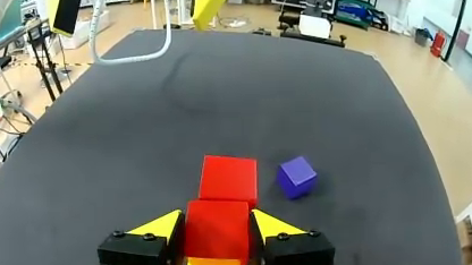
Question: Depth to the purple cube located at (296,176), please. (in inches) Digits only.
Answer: 9.4

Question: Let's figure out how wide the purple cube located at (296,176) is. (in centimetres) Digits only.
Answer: 4.0

